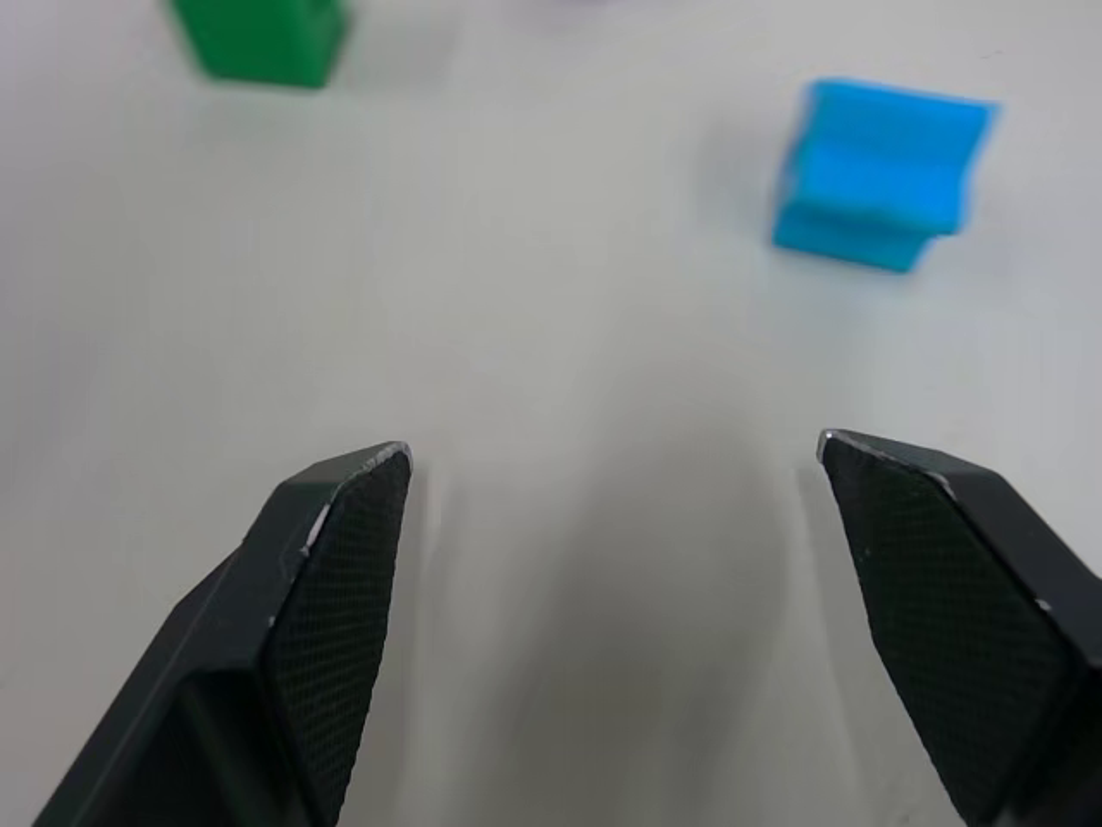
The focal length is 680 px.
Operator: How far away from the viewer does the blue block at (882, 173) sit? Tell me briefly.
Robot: Along the camera's viewing axis, the blue block at (882, 173) is 11.5 cm out.
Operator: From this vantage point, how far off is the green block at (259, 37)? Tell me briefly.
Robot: The camera sees the green block at (259, 37) at a depth of 14.4 cm.
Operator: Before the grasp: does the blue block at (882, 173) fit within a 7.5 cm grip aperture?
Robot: Yes
